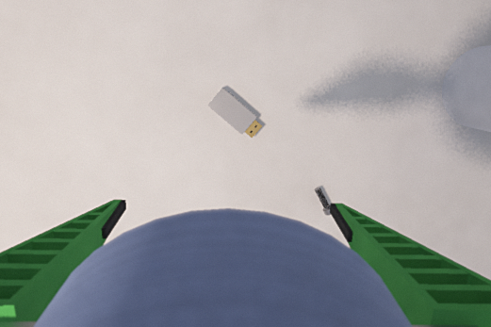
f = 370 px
The lateral offset of pixel (429, 80) from the gripper fingertips is 17.5 cm right.
The lateral move that lines the hand up with the plug is 0.4 cm right.
The lateral offset of the bolt from the gripper fingertips is 8.5 cm right.
